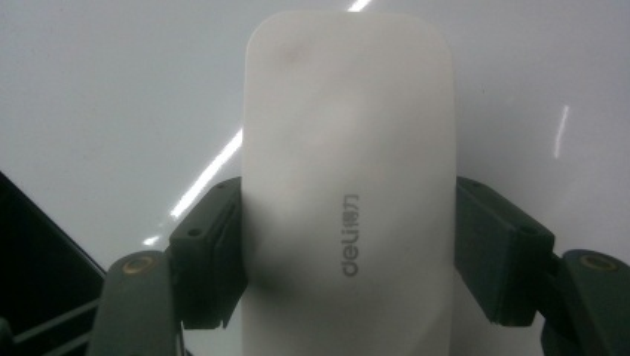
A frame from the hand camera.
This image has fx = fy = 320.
Checking: how far is the surface at (346,334) from my camera right now? (Unit: m) Use a full sentence.

The surface at (346,334) lies at roughly 0.090 metres from the camera.

Is it the eraser at (349,184) or the surface at (121,137) that's closer to the camera? Use a full sentence.

Of the eraser at (349,184) and the surface at (121,137), nearest the camera position is the eraser at (349,184).

Can you tell me whether the surface at (303,306) or the board at (112,97) is closer to the camera? Use a full sentence.

Checking the surface at (303,306) against the board at (112,97), the one with less depth is the surface at (303,306).

So is the surface at (88,24) further from the camera than 0.2 metres, would you say?

no

Is the gap between the camera and the surface at (104,249) smaller than 0.3 metres?

yes

What depth would a depth sensor at the camera report for the surface at (55,39)? (Unit: m) Use a full sentence.

The estimated depth of the surface at (55,39) from the camera is 0.119 metres.

